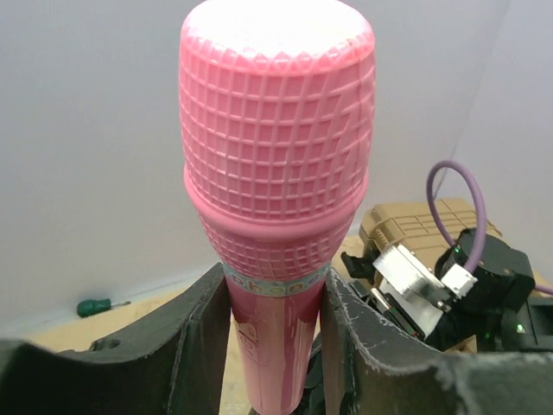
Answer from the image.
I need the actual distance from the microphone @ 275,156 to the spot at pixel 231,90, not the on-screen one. 0.015 m.
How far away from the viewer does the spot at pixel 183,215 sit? 0.747 m.
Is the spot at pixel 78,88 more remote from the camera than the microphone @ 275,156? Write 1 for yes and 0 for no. 1
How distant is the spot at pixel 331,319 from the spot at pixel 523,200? 0.983 m.
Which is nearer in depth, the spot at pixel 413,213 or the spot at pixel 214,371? The spot at pixel 214,371.
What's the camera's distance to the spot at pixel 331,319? 0.096 m.
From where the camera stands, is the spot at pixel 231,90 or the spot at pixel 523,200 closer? The spot at pixel 231,90.
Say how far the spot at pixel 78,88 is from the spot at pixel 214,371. 0.558 m.
